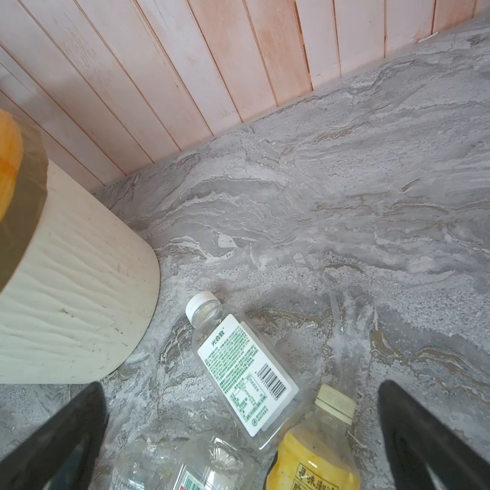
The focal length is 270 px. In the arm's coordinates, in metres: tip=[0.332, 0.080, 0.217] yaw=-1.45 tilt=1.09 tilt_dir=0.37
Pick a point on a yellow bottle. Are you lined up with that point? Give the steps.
Yellow bottle: pixel (317, 460)
Spot straight below the gripper: (323, 412)
Offset right in the picture: about -0.005 m
Offset up in the picture: about -0.029 m
Picture right, in the arm's axes = (cos(yaw), sin(yaw)) = (cos(-1.45), sin(-1.45)) = (0.121, -0.993)
Picture up, in the arm's axes = (-sin(yaw), cos(yaw)) = (0.993, 0.121)
Move = offset right * picture right + offset up * picture up = -0.005 * (0.121, -0.993) + (-0.029) * (0.993, 0.121) = (-0.029, 0.001) m
Goal = tip + move = (0.332, 0.080) + (-0.029, 0.001) = (0.303, 0.081) m
Length of the move = sqrt((-0.029)^2 + 0.001^2) = 0.029 m
Lined up (within 0.02 m)? 0.029 >= 0.02, so no
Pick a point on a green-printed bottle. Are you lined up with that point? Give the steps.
Green-printed bottle: pixel (245, 373)
Spot straight below the gripper: (323, 412)
Offset right in the picture: about -0.067 m
Offset up in the picture: about 0.031 m
Picture right, in the arm's axes = (cos(yaw), sin(yaw)) = (cos(-1.45), sin(-1.45)) = (0.121, -0.993)
Picture up, in the arm's axes = (-sin(yaw), cos(yaw)) = (0.993, 0.121)
Move = offset right * picture right + offset up * picture up = -0.067 * (0.121, -0.993) + 0.031 * (0.993, 0.121) = (0.023, 0.070) m
Goal = tip + move = (0.332, 0.080) + (0.023, 0.070) = (0.355, 0.150) m
Length of the move = sqrt(0.023^2 + 0.070^2) = 0.074 m
Lined up (within 0.02 m)? 0.074 >= 0.02, so no
